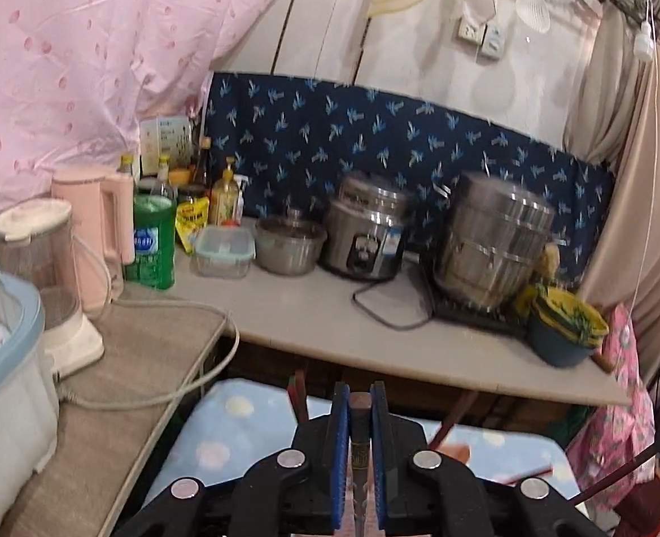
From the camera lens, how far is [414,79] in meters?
1.040

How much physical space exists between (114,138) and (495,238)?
3.063ft

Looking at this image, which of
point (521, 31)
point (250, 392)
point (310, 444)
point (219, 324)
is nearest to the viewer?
point (310, 444)

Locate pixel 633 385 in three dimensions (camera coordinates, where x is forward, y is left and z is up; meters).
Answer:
(0.728, -0.943, -0.343)

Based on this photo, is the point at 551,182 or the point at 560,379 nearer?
the point at 560,379

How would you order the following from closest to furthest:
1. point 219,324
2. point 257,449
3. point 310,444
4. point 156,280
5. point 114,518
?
point 310,444, point 114,518, point 257,449, point 219,324, point 156,280

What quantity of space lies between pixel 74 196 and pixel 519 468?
88.0cm

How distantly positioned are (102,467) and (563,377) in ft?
3.134

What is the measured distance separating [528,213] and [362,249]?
42.2cm

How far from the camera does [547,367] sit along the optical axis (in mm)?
732

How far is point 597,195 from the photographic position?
3.115 ft

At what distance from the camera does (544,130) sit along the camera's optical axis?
1.040 metres

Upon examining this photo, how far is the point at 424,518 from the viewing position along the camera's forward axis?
0.057m

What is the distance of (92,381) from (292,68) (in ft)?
3.606

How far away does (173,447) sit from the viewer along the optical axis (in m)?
0.414

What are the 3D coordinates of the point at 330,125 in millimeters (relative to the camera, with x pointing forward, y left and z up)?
(1037, 5, 454)

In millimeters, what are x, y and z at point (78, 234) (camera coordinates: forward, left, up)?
(465, 419, 67)

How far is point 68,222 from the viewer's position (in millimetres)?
396

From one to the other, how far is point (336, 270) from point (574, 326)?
2.070 feet

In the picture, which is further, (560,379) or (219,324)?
(560,379)

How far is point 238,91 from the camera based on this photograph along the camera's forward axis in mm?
1023

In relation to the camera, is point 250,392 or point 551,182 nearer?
point 250,392

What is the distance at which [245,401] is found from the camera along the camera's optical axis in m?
0.531
